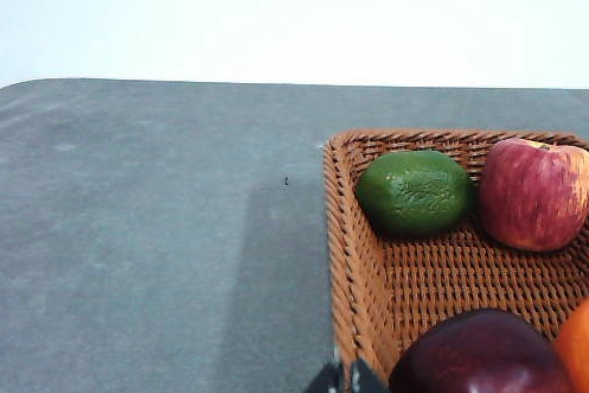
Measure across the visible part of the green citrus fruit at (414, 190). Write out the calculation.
Physical span ≈ 5.6 cm
Opposite edges: (412, 151), (417, 236)
Span in pixels = sqrt((417 - 412)^2 + (236 - 151)^2) = 85 px
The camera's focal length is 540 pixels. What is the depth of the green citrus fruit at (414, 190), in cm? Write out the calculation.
Depth = focal length * physical span / span in pixels = 540 * 5.6 / 85 = 35.6 cm
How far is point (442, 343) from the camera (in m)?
0.21
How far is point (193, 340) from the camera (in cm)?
30.1
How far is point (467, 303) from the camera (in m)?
0.32
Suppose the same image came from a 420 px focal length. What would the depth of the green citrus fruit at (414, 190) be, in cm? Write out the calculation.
Depth = focal length * physical span / span in pixels = 420 * 5.6 / 85 = 27.7 cm
